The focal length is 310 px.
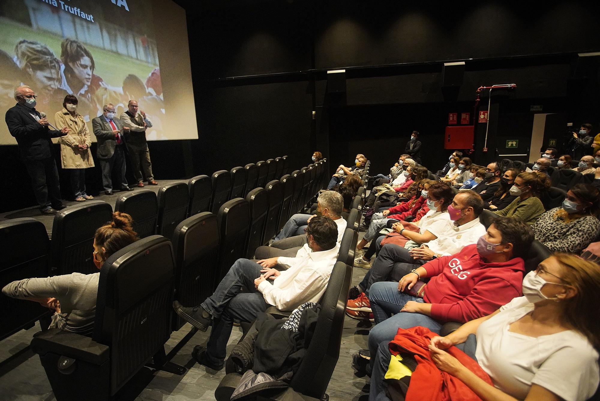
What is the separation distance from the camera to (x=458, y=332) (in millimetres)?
1431

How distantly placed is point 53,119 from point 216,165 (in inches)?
233

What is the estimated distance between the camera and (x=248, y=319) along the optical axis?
5.78ft

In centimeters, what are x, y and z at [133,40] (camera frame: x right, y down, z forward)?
(-347, -332, 646)

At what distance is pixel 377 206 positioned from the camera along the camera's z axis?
4.66 m

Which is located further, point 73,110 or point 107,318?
point 73,110

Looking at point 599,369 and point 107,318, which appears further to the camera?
point 107,318

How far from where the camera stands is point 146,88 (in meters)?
6.95

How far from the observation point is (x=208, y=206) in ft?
11.8

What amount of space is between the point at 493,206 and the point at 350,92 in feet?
21.0

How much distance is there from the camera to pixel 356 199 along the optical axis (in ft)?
9.75

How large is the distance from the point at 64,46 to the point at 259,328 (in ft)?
19.1

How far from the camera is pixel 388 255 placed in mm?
2412

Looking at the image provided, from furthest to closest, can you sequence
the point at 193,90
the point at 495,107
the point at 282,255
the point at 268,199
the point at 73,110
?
the point at 193,90, the point at 495,107, the point at 73,110, the point at 268,199, the point at 282,255

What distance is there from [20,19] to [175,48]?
436 cm

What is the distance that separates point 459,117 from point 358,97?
3024 millimetres

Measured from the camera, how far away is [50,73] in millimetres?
4715

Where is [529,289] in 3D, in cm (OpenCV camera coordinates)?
(87, 34, 118)

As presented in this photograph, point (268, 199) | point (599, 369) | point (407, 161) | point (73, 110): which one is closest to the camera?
point (599, 369)

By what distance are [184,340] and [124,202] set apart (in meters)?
1.04

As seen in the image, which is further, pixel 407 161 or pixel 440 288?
pixel 407 161

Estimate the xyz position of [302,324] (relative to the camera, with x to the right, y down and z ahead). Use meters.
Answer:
(0.01, 0.49, 1.24)

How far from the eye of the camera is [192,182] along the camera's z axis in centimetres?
313
